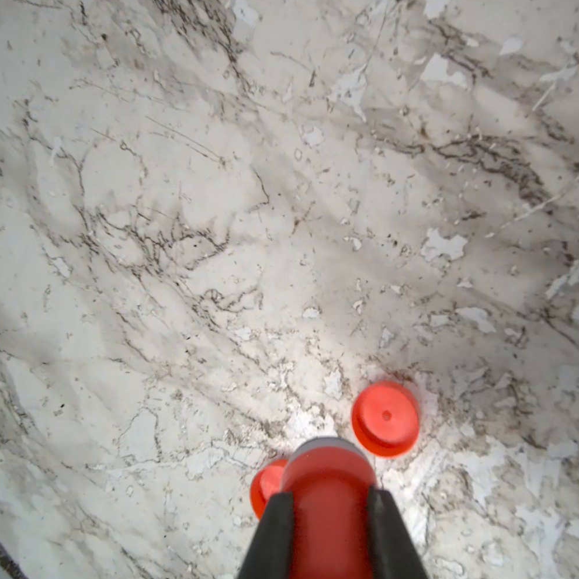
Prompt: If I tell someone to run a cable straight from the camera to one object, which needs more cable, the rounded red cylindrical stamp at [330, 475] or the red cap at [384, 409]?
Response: the red cap

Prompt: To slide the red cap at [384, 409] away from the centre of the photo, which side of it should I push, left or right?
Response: left

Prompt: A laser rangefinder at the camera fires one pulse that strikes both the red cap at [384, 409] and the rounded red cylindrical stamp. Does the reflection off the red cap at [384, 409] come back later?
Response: yes

